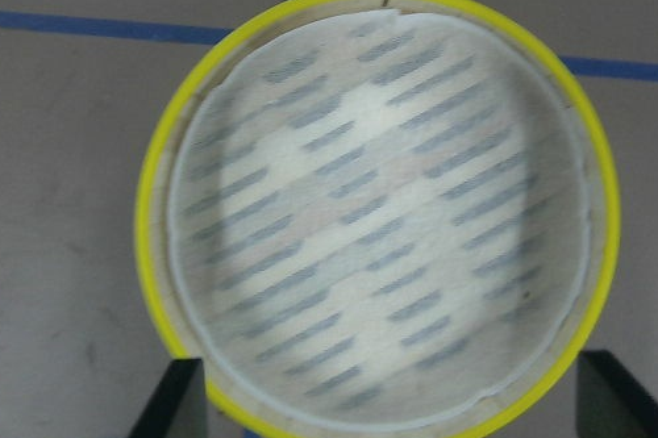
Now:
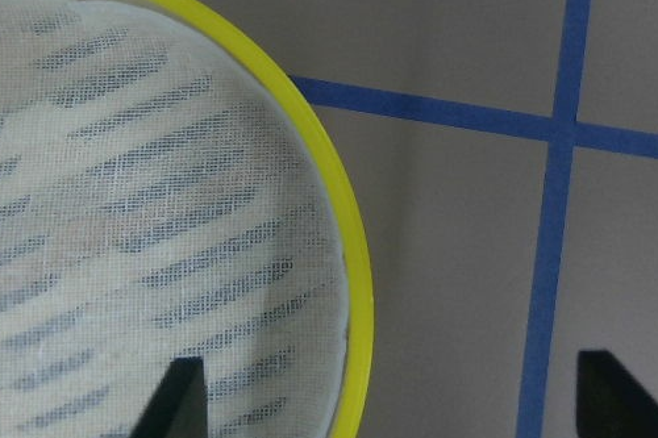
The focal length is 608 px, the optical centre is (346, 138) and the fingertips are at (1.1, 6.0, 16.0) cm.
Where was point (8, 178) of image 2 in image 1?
[350, 134]
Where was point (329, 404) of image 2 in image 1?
[581, 263]
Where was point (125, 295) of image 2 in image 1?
[434, 205]
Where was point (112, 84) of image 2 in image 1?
[411, 67]
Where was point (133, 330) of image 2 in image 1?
[441, 227]
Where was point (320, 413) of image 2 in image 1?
[571, 271]
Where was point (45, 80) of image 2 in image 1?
[367, 68]
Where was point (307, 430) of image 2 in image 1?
[561, 283]
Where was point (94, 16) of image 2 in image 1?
[406, 23]
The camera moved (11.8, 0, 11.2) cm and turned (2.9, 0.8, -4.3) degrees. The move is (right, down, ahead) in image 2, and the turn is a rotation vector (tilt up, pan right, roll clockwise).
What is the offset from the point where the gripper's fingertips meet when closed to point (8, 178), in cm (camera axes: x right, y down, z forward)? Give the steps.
Same point in image 1: (350, 134)
Lens distortion: small
Corrected for the turn = (350, 134) rotated by (-2.9, -0.8, 4.3) degrees = (341, 165)
Disparity in x = 341 - 8 = 333 px
Pixels from centre = 341 - 346 = -5 px
Depth = (focal length * move right - pixels from centre * move ahead) / disparity = (608 * 11.8 - (-5) * 11.2) / 333 = (7174.4 - (-56)) / 333 = 7230.4 / 333 = 21.7 cm
Right of the camera = (x - centre x) * depth / focal length = (8 - 346) * 21.7 / 608 = -12.1 cm
Down from the camera = (y - centre y) * depth / focal length = (178 - 138) * 21.7 / 608 = 1.4 cm
From the fingertips = (right, down, depth) - fingertips = (-12.1, 1.4, 21.7) - (1.1, 6.0, 16.0) = (-13.2, -4.6, 5.7) cm
If I closed now, would that point be between the fingertips? no
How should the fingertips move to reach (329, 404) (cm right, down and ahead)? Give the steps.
Same point in image 1: (581, 263)
Lens distortion: small
Corrected for the turn = (581, 263) rotated by (-2.9, -0.8, 4.3) degrees = (563, 312)
Disparity in x = 563 - 329 = 234 px
Pixels from centre = 563 - 346 = 217 px
Depth = (focal length * move right - pixels from centre * move ahead) / disparity = (608 * 11.8 - 217 * 11.2) / 234 = (7174.4 - 2430.4) / 234 = 4744 / 234 = 20.3 cm
Right of the camera = (x - centre x) * depth / focal length = (329 - 346) * 20.3 / 608 = -0.6 cm
Down from the camera = (y - centre y) * depth / focal length = (404 - 138) * 20.3 / 608 = 8.9 cm
From the fingertips = (right, down, depth) - fingertips = (-0.6, 8.9, 20.3) - (1.1, 6.0, 16.0) = (-1.7, 2.9, 4.3) cm
If I closed now, would that point be between the fingertips? no
